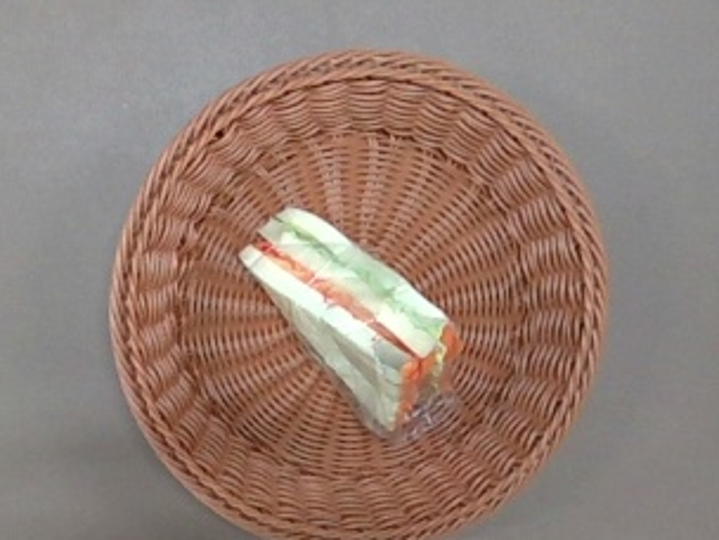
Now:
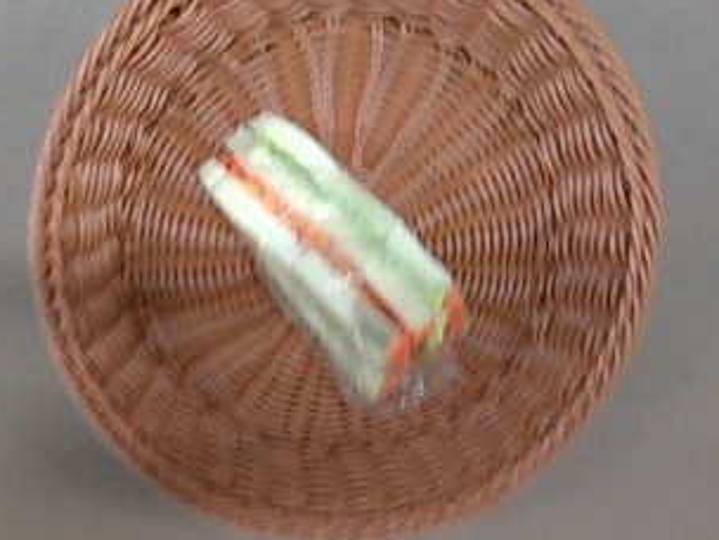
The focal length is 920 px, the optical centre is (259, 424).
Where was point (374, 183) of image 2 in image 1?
[379, 256]
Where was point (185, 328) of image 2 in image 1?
[232, 382]
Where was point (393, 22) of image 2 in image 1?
[385, 134]
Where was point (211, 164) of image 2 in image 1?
[249, 249]
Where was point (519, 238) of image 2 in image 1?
[497, 294]
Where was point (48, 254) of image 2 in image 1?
[126, 323]
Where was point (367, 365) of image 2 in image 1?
[385, 395]
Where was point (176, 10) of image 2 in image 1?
[219, 133]
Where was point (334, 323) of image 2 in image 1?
[356, 359]
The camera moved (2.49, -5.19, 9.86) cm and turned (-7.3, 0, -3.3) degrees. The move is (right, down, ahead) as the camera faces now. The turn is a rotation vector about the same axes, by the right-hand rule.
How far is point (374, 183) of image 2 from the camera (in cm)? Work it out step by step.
Same point in image 1: (379, 256)
Lens distortion: small
Without the rotation = (379, 256) rotated by (7.3, 0, 3.3) degrees = (396, 139)
Shift in y = 139 - 183 = -44 px
Pixels from centre = 139 - 424 = -285 px
Depth = (focal length * move down - pixels from centre * move ahead) / shift = (920 * (-5.19) - (-285) * 9.86) / (-44) = (-4774.8 - (-2810.1)) / (-44) = -1964.7 / (-44) = 44.7 cm
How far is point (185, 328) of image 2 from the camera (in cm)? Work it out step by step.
Same point in image 1: (232, 382)
Lens distortion: small
Without the rotation = (232, 382) rotated by (7.3, 0, 3.3) degrees = (238, 262)
Shift in y = 262 - 328 = -66 px
Pixels from centre = 262 - 424 = -162 px
Depth = (focal length * move down - pixels from centre * move ahead) / shift = (920 * (-5.19) - (-162) * 9.86) / (-66) = (-4774.8 - (-1597.32)) / (-66) = -3177.48 / (-66) = 48.1 cm
